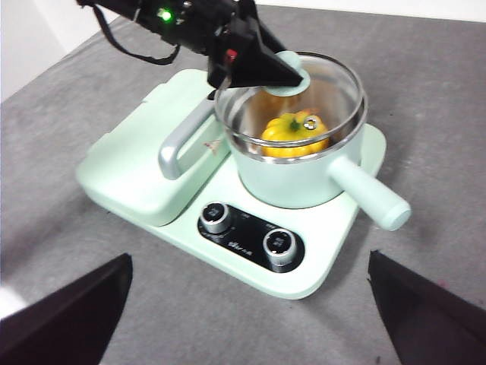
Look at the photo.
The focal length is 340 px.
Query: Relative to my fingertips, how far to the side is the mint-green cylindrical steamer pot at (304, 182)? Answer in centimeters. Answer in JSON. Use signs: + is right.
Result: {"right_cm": 5.7}
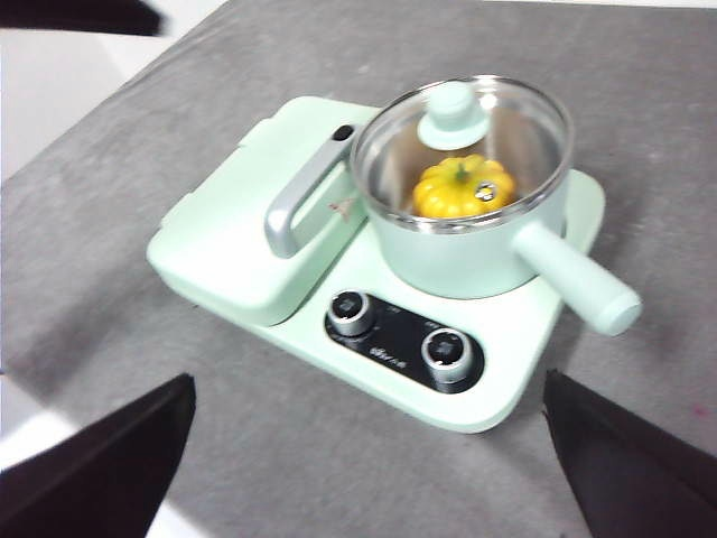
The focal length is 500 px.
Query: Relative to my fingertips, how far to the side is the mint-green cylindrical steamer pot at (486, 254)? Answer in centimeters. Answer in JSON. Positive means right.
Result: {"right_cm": 8.1}
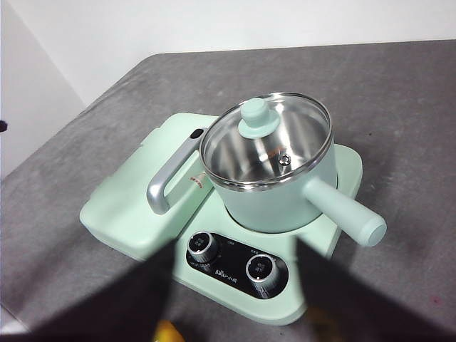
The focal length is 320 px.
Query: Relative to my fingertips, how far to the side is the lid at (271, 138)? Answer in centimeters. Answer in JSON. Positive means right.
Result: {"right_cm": 4.3}
